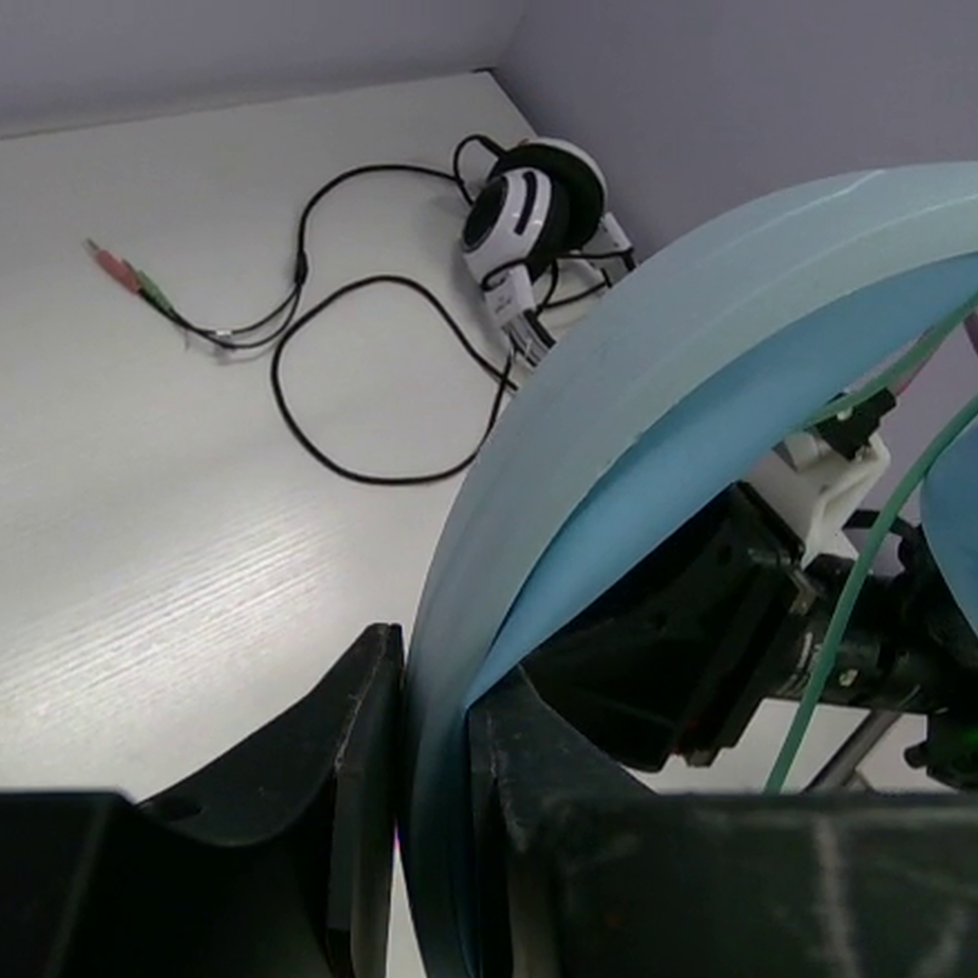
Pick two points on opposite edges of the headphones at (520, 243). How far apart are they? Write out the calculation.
True size ≈ 12.8 cm
Edge pixels: (467, 267), (606, 205)
Size in the image = √((606 − 467)² + (267 − 205)²) = 152 px
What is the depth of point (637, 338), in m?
0.104
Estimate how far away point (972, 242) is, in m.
0.102
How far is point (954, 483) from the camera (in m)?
0.180
